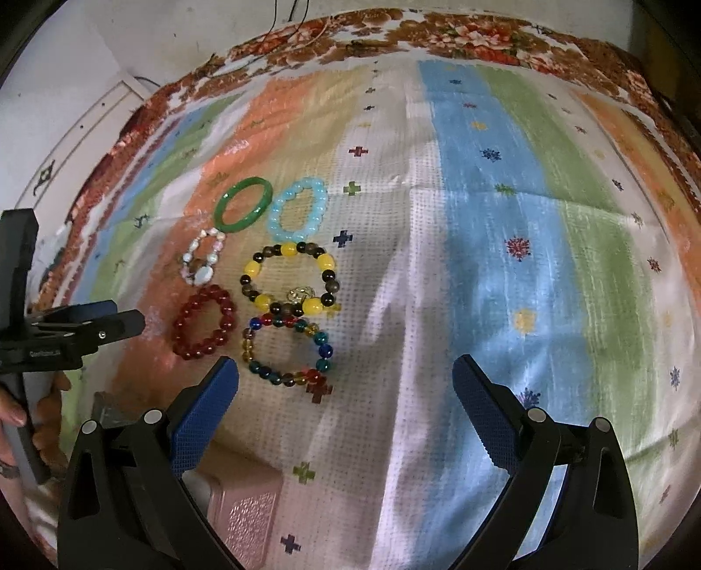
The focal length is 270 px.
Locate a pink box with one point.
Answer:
(246,513)

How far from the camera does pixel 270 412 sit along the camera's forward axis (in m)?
0.166

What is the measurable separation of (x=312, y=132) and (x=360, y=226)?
182 millimetres

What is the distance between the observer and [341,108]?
1.062 ft

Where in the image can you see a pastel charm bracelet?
[200, 259]

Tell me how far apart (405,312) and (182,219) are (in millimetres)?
294

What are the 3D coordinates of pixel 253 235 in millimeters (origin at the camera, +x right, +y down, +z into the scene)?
(-92, -49, 242)

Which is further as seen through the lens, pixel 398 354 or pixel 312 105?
pixel 312 105

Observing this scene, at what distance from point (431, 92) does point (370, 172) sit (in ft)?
0.711

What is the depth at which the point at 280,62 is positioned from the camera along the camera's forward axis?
1.705 ft

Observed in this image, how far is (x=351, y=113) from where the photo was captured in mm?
311

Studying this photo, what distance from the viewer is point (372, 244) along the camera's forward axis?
207 mm

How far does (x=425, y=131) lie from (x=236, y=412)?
324 mm

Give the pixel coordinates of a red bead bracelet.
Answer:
(204, 321)

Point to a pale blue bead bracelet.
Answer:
(299, 209)

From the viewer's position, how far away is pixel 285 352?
18.5cm

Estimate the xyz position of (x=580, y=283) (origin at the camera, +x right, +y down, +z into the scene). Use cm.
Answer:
(18.5, -0.3, 15.7)

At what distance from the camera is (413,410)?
0.482 ft

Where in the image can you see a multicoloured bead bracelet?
[287, 350]

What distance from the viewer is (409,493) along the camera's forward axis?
4.83 inches

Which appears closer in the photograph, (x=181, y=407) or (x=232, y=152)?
(x=181, y=407)

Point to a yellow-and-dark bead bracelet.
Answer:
[288, 276]
